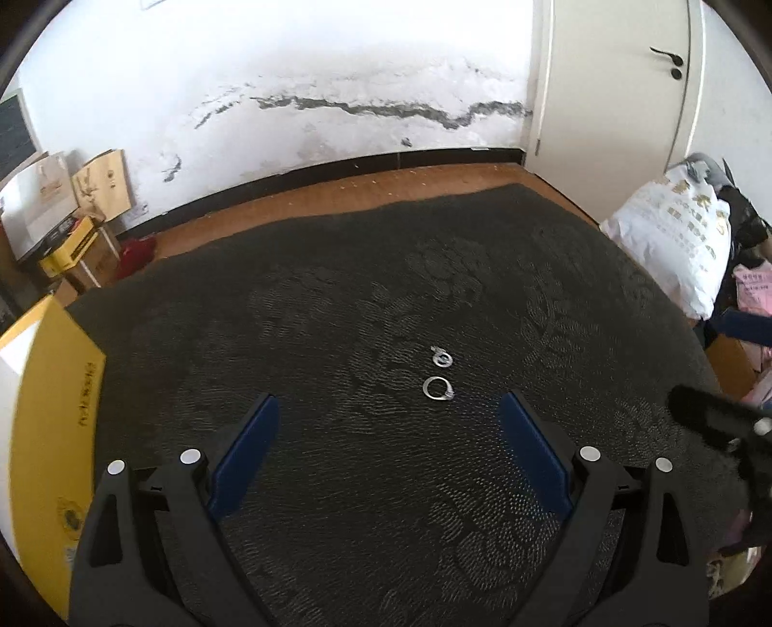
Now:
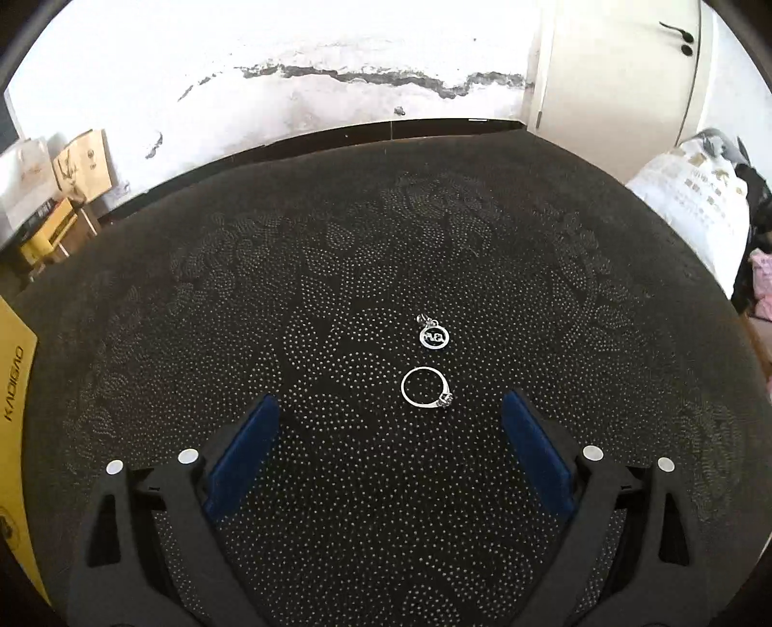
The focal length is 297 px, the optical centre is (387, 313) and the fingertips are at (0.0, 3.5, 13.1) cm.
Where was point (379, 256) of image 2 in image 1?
[405, 307]
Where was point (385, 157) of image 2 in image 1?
[406, 222]
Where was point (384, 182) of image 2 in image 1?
[406, 246]
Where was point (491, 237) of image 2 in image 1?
[482, 291]
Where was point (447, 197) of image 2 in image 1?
[452, 260]
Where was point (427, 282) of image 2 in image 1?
[438, 326]
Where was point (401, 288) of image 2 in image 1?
[422, 329]
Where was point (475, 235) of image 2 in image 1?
[470, 290]
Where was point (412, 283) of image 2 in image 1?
[428, 326]
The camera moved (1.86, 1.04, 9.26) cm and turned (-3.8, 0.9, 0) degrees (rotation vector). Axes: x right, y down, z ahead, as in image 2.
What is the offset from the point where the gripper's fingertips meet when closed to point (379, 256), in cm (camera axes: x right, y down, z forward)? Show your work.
In image 1: (405, 307)
Lens distortion: small
Corrected for the turn = (405, 307) rotated by (3.8, -0.9, 0) degrees = (400, 287)
Shift in y = 287 − 256 = 31 px
Pixels from centre = 287 − 313 = -26 px
Depth = (focal length × move down − pixels from centre × move ahead) / shift = (297 × 1.04 − (-26) × 9.26) / 31 = (308.88 − (-240.76)) / 31 = 549.64 / 31 = 17.7 cm
Right of the camera = (x − centre x) × depth / focal length = (379 − 387) × 17.7 / 297 = -0.5 cm
Down from the camera = (y − centre y) × depth / focal length = (256 − 313) × 17.7 / 297 = -3.4 cm
From the fingertips = (right, down, depth) − fingertips = (-0.5, -3.4, 17.7) − (0.0, 3.5, 13.1) = (-0.5, -6.9, 4.6) cm
Between the fingers? no
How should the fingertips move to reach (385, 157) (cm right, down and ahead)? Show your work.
In image 1: (406, 222)
Lens distortion: too large to triangulate
Estimated depth ≈ 24.9 cm
Right of the camera ≈ -0.2 cm
Down from the camera ≈ -14.5 cm
From the fingertips = (right, down, depth) − fingertips = (-0.2, -14.5, 24.9) − (0.0, 3.5, 13.1) = (-0.2, -18.0, 11.8) cm
Between the fingers? no
